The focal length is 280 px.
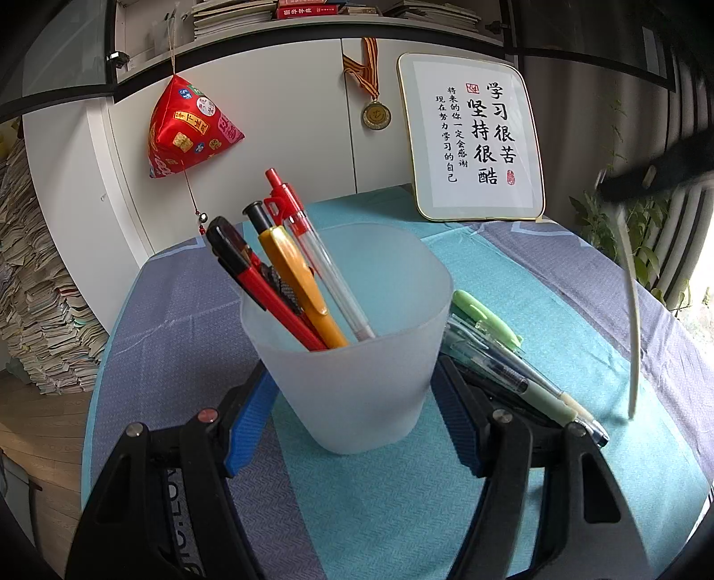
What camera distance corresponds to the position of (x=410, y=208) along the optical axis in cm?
35.5

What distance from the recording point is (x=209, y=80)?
355 mm

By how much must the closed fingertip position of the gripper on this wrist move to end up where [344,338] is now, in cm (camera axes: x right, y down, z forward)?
(-0.6, -1.5, -1.4)

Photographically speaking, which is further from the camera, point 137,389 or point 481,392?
point 137,389

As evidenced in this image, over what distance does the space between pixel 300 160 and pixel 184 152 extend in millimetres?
255

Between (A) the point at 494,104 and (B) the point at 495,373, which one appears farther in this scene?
(A) the point at 494,104

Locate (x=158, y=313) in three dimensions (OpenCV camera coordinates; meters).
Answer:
(-0.206, 0.022, 0.226)

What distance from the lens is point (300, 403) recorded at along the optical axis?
94 millimetres

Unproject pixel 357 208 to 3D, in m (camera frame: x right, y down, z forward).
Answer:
(-0.001, -0.115, 0.369)

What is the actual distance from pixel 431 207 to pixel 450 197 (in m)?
0.028

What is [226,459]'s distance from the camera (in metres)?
0.061

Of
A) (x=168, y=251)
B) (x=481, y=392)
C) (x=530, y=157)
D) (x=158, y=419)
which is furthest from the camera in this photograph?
(x=168, y=251)

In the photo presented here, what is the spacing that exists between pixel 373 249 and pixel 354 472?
113 mm

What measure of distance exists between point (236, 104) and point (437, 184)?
42.8cm

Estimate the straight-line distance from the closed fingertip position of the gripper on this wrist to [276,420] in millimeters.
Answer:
66

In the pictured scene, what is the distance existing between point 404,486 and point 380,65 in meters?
0.683

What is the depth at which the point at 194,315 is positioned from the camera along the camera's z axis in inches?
8.71

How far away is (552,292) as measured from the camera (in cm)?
20.9

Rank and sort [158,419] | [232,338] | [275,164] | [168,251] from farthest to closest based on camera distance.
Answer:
[275,164]
[168,251]
[232,338]
[158,419]

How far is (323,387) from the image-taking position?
0.270 ft

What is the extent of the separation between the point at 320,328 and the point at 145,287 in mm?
297

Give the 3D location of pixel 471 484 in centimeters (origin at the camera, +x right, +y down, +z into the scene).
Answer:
(5.8, 9.9, 10.6)

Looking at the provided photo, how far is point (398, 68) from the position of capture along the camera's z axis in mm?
265

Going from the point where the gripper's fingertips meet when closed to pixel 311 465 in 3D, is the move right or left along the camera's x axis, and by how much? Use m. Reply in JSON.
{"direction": "left", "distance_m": 0.025}

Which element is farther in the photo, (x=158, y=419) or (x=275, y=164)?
(x=275, y=164)

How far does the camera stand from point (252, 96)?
41.1cm

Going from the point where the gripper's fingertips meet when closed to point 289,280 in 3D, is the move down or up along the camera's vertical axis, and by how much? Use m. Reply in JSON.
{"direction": "up", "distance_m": 0.039}
